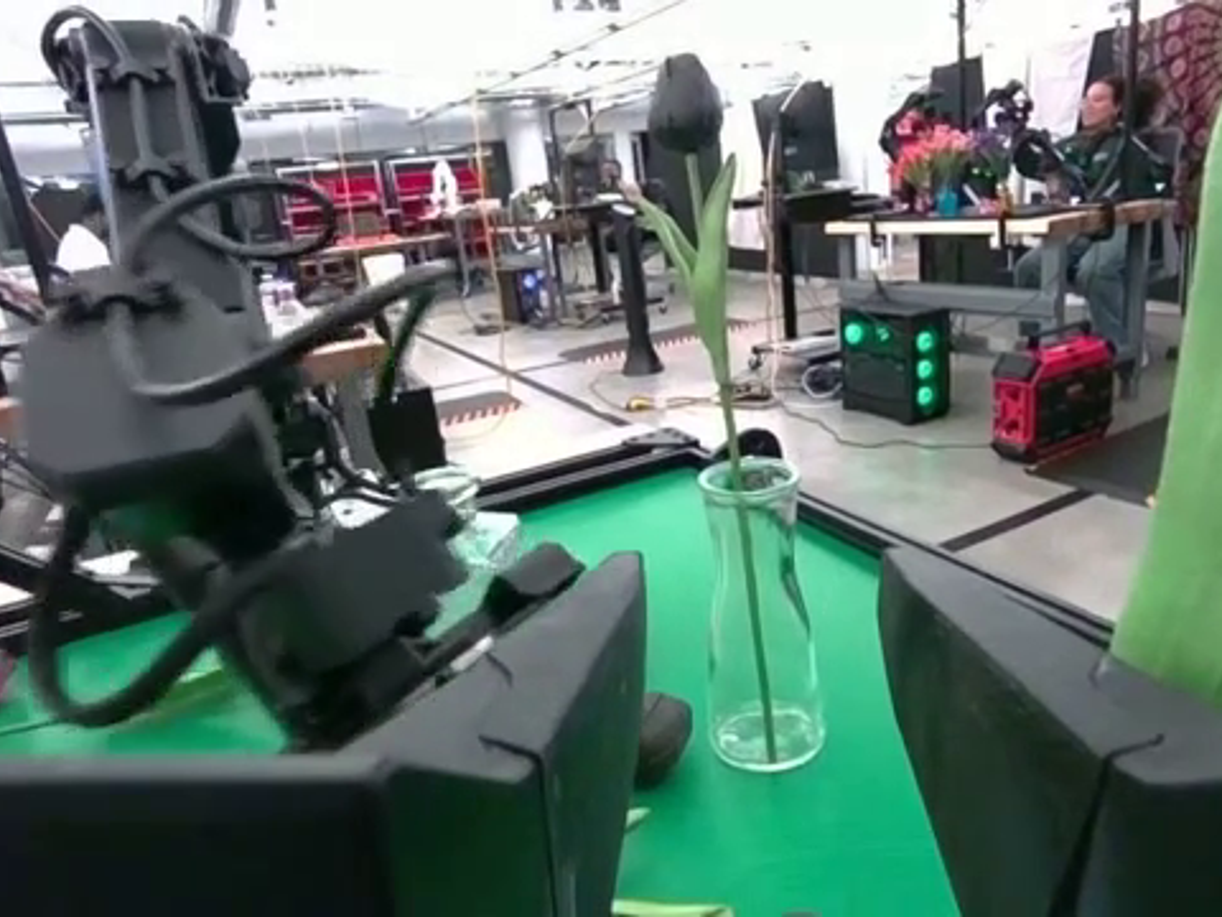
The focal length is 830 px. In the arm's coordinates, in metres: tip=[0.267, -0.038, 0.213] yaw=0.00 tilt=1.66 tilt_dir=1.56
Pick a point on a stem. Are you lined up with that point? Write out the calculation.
Stem: pixel (762, 663)
Where the gripper would land if it went straight down: below the picture
Error right in the picture: about 0.009 m
Error up in the picture: about 0.243 m
Picture right, in the arm's axes = (cos(yaw), sin(yaw)) = (cos(0.00), sin(0.00)) = (1.000, 0.000)
Picture up, in the arm's axes = (-sin(yaw), cos(yaw)) = (0.000, 1.000)
Move = error right * picture right + error up * picture up = 0.009 * (1.000, 0.000) + 0.243 * (0.000, 1.000) = (0.009, 0.243) m
New position = tip + move = (0.267, -0.038) + (0.009, 0.243) = (0.276, 0.205) m
Length of the move = sqrt(0.009^2 + 0.243^2) = 0.243 m
Lined up (within 0.02 m)? 0.243 >= 0.02, so no
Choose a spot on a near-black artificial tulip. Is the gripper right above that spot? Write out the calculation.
Near-black artificial tulip: pixel (688, 113)
Where the gripper would land if it went straight down: below the picture
Error right in the picture: about 0.006 m
Error up in the picture: about 0.307 m
Picture right, in the arm's axes = (cos(yaw), sin(yaw)) = (cos(0.00), sin(0.00)) = (1.000, 0.000)
Picture up, in the arm's axes = (-sin(yaw), cos(yaw)) = (0.000, 1.000)
Move = error right * picture right + error up * picture up = 0.006 * (1.000, 0.000) + 0.307 * (0.000, 1.000) = (0.006, 0.307) m
New position = tip + move = (0.267, -0.038) + (0.006, 0.307) = (0.273, 0.269) m
Length of the move = sqrt(0.006^2 + 0.307^2) = 0.307 m
Lined up (within 0.02 m)? 0.307 >= 0.02, so no
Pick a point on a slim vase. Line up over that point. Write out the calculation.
Slim vase: pixel (767, 727)
Where the gripper would land if it went straight down: below the picture
Error right in the picture: about 0.008 m
Error up in the picture: about 0.240 m
Picture right, in the arm's axes = (cos(yaw), sin(yaw)) = (cos(0.00), sin(0.00)) = (1.000, 0.000)
Picture up, in the arm's axes = (-sin(yaw), cos(yaw)) = (0.000, 1.000)
Move = error right * picture right + error up * picture up = 0.008 * (1.000, 0.000) + 0.240 * (0.000, 1.000) = (0.008, 0.240) m
New position = tip + move = (0.267, -0.038) + (0.008, 0.240) = (0.275, 0.202) m
Length of the move = sqrt(0.008^2 + 0.240^2) = 0.240 m
Already lined up (within 0.02 m)? 0.240 >= 0.02, so no
